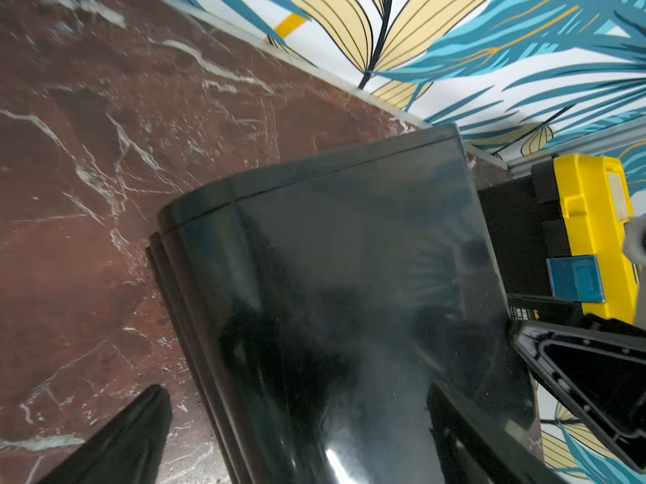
### Report the depth value at point (603, 43). A rough figure will do.
40 centimeters

### Report the depth value at point (121, 288). A rough figure will do.
21 centimeters

### Report the depth value at point (580, 90). A rough figure will do.
50 centimeters

### Report the depth value at point (297, 452). A rough figure will do.
10 centimeters

### Report the depth value at point (313, 468). A rough figure will do.
10 centimeters

### Report the depth value at point (201, 241). A rough figure will do.
9 centimeters

